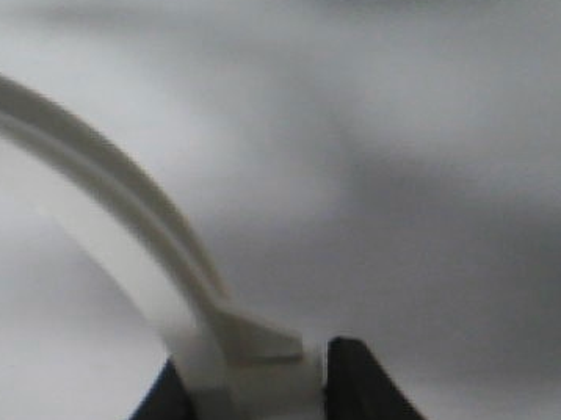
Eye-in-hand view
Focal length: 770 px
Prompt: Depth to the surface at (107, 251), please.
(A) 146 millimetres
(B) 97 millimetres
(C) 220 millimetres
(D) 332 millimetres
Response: B

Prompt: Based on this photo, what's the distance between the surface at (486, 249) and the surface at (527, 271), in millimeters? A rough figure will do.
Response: 12 millimetres

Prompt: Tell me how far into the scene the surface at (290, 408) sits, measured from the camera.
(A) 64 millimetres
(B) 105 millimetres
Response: B

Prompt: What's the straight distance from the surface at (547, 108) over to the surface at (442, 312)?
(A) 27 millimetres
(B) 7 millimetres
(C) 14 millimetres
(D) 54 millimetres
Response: D

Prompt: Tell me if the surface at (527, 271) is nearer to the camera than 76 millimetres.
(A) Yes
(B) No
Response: B

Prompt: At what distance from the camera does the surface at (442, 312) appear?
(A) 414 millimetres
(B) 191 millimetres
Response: B

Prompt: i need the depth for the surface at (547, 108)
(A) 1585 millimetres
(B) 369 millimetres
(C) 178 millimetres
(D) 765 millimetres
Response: C

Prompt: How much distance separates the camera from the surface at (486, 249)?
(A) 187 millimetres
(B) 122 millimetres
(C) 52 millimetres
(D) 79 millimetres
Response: A

